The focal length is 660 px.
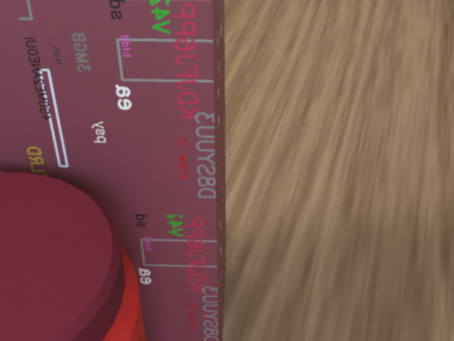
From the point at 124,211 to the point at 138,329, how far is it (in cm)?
4.9

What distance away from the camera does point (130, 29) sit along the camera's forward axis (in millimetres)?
181

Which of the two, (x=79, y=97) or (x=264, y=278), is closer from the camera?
(x=79, y=97)

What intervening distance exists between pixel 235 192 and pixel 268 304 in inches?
3.46

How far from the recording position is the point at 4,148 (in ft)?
0.684

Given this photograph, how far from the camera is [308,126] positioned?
454mm

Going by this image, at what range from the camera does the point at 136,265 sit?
0.240m

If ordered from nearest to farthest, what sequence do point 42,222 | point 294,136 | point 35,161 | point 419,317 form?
point 42,222, point 35,161, point 419,317, point 294,136

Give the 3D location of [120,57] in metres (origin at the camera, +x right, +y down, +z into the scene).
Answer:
(-0.030, -0.032, 0.187)

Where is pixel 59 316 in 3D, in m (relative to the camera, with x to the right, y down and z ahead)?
(-0.040, 0.035, 0.159)

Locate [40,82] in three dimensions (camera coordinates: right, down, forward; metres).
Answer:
(-0.054, -0.026, 0.193)

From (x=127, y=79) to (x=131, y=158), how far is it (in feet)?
0.095

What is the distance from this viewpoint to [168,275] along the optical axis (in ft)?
0.798

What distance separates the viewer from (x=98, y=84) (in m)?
0.192

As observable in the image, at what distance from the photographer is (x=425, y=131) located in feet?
1.471

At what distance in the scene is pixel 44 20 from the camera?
7.10 inches

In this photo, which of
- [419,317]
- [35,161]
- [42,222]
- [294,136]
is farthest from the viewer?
[294,136]

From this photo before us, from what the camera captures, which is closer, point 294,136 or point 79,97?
point 79,97

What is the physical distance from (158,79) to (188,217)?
0.054 m

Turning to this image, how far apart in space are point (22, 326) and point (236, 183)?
0.257 meters

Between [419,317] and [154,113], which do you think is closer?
[154,113]

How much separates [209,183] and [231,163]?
20.8cm

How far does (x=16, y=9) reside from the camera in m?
0.179
